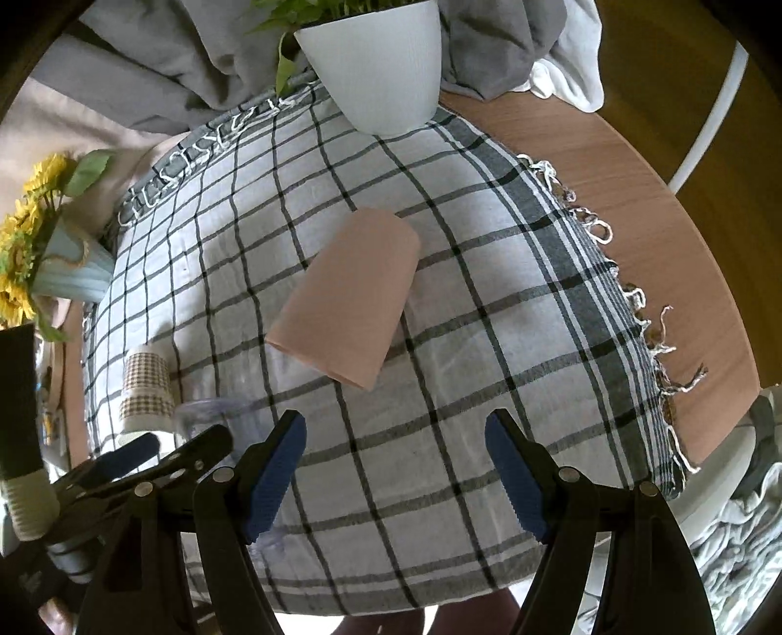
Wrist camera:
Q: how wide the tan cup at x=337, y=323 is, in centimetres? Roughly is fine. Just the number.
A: 6
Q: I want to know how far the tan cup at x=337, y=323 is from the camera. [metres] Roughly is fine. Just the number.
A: 0.16
